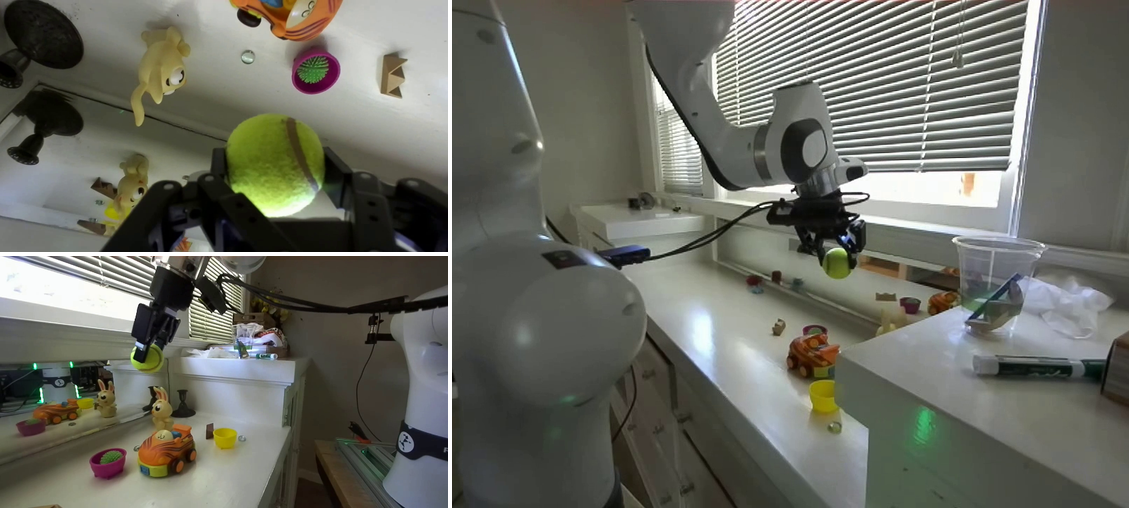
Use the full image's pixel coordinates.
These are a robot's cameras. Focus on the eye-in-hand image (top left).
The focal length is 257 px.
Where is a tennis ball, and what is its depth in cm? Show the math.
Position in the image: (269, 171)
Edges: (227, 167), (324, 162)
Size in pixels = sqrt((324 - 227)^2 + (167 - 162)^2) = 97 px
Actual size: about 5.4 cm
Distance = focal length * actual size / size in pixels = 257 * 5.4 / 97 = 14.3 cm
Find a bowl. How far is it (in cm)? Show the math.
Position in the image: (320, 88)
Edges: (295, 57), (331, 85)
Size in pixels = sqrt((331 - 295)^2 + (85 - 57)^2) = 46 px
Actual size: about 6.1 cm
Distance = focal length * actual size / size in pixels = 257 * 6.1 / 46 = 34.1 cm
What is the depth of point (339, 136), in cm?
45.3
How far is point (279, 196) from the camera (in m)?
0.133
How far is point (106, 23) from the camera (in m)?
0.333
